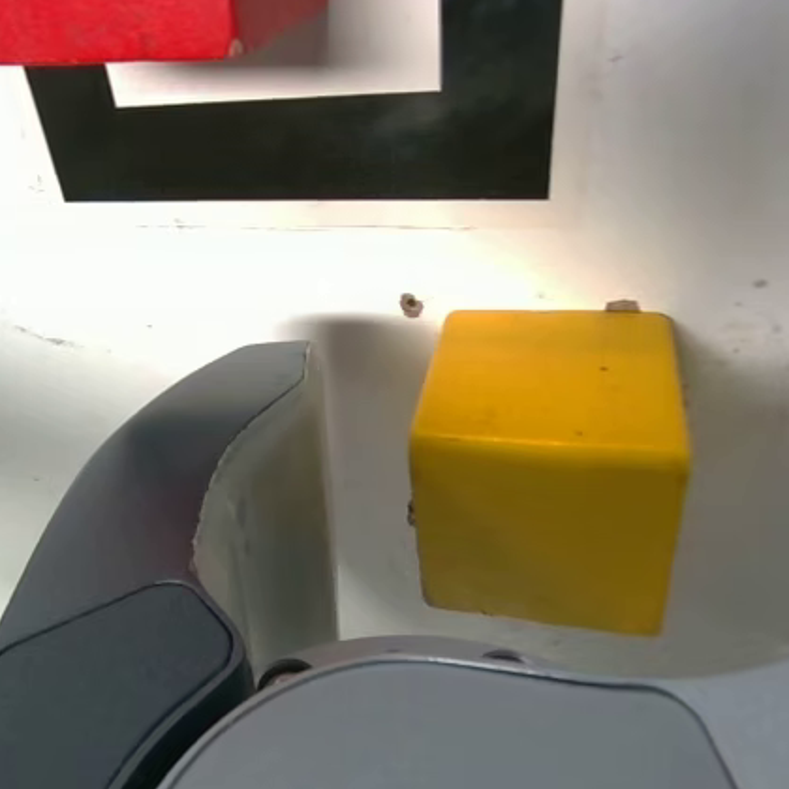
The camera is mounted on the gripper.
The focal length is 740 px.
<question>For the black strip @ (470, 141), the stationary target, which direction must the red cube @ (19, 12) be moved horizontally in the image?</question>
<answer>Right.</answer>
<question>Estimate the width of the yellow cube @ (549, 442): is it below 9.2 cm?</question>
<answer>Yes.</answer>
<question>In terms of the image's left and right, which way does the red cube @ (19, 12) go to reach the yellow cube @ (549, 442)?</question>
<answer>Right.</answer>
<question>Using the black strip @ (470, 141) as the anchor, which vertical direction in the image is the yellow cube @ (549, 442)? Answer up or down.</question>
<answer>Down.</answer>
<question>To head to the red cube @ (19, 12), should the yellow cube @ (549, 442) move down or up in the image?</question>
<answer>Up.</answer>
